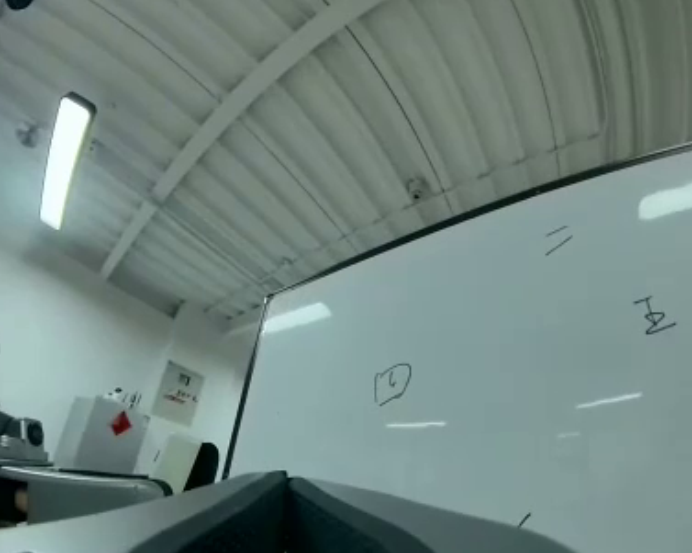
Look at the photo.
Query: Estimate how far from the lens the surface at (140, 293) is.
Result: 2402 millimeters.
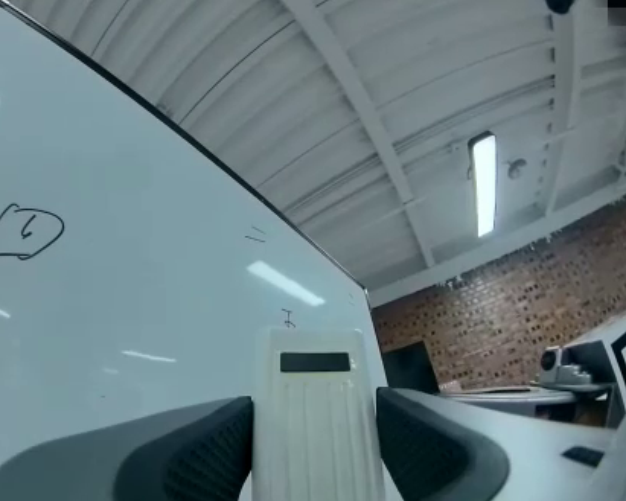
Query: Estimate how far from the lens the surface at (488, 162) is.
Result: 1333 millimeters.
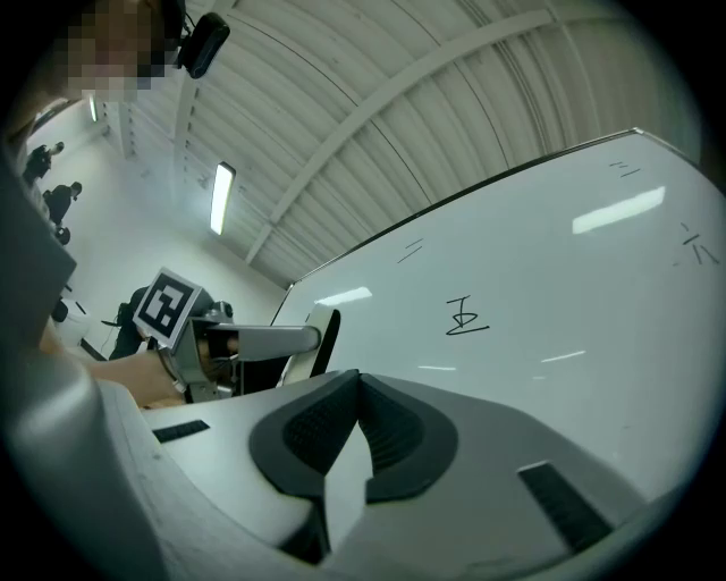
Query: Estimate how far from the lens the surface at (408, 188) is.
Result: 1345 millimeters.
